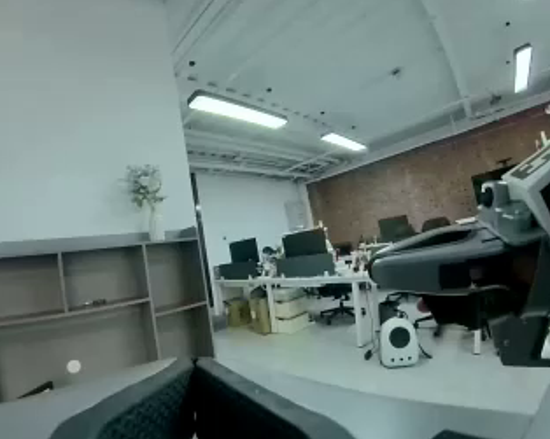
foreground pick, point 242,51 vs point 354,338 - Point 242,51
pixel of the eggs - Not visible
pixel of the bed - No bed in this image
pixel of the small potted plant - 146,191
